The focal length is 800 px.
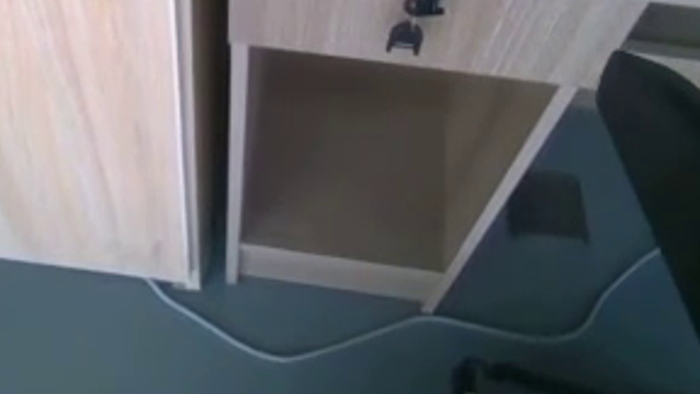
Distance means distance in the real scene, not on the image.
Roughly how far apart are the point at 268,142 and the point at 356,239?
18.2cm

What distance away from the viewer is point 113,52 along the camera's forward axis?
63.8cm

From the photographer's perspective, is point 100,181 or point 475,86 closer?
point 100,181

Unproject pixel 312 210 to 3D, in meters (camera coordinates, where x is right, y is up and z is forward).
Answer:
(-0.055, -0.019, 1.087)

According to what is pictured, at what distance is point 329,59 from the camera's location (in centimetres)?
119.5

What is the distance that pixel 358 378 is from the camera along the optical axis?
3.688ft

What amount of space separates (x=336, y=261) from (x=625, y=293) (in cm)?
44.4

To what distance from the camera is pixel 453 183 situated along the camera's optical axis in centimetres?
106.7

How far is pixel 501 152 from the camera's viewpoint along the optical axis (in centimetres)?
87.1

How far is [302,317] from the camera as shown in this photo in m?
1.150

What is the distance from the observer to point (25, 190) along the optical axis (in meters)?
0.854

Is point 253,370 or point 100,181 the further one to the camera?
point 253,370

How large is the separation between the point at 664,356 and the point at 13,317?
90.2cm

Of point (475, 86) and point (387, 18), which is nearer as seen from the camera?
point (387, 18)

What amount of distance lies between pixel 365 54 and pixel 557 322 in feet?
2.254

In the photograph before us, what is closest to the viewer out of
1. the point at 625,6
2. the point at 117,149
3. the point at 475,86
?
the point at 625,6

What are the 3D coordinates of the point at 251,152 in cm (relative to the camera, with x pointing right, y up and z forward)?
(-11.6, 5.0, 91.7)

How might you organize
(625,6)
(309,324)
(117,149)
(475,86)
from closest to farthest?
(625,6) → (117,149) → (475,86) → (309,324)

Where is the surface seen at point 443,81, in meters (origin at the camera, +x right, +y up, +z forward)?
(0.131, 0.169, 1.210)

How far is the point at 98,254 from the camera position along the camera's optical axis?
38.88 inches

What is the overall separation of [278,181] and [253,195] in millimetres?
41

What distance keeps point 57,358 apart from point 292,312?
0.332 meters

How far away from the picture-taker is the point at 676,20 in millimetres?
635
